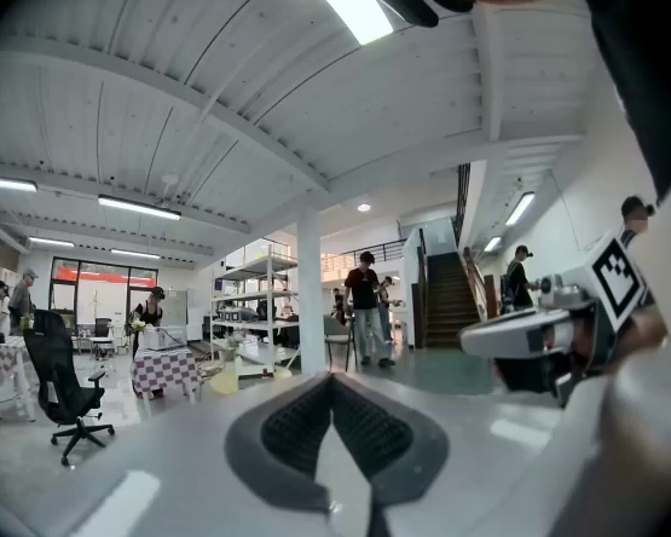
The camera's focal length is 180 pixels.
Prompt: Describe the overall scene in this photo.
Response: A wide-angle view from a gripper shows a large, bright indoor workspace with a white beamed ceiling and strip lights. Several people are standing around the room, with metal shelving, a checkered tablecloth and a black wheeled chair on the left. A staircase rises in the background, and a device with a black-and-white square marker is on the right.

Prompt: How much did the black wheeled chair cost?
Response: Can't tell from the photo

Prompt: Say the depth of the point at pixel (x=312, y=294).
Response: Around 2.30 m

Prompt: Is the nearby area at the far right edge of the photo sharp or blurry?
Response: Blurry

